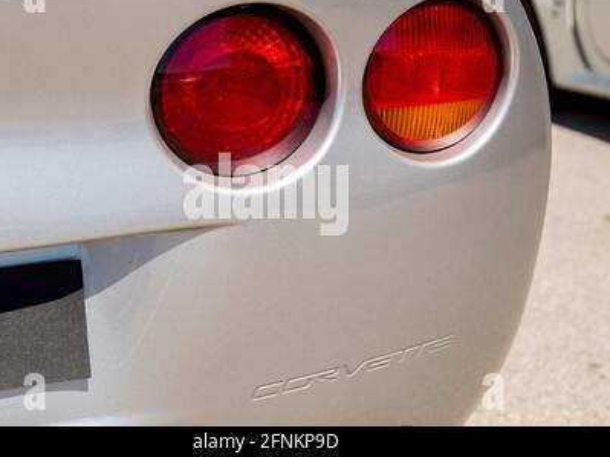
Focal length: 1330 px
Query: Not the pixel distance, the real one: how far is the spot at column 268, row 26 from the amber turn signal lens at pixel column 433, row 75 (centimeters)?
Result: That's roughly 16.1 centimetres.
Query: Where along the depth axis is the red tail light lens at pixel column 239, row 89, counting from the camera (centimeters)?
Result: Around 115.0 centimetres.
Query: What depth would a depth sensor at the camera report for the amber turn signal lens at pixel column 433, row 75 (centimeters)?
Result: Close to 119.3 centimetres.
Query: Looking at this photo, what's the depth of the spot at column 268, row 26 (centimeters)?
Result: About 114.1 centimetres.
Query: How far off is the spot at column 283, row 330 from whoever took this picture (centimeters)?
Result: 119.5 centimetres.
